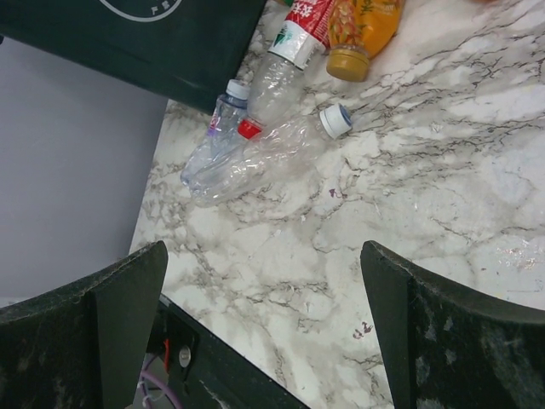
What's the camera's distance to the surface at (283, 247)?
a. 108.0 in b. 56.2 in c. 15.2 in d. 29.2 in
c

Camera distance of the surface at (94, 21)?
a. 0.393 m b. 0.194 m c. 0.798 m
a

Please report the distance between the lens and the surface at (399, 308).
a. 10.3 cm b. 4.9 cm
a

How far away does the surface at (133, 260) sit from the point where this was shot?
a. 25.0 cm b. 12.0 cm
b

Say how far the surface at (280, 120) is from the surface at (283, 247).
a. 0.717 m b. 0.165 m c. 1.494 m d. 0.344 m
b

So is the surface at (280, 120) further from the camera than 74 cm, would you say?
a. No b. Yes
a

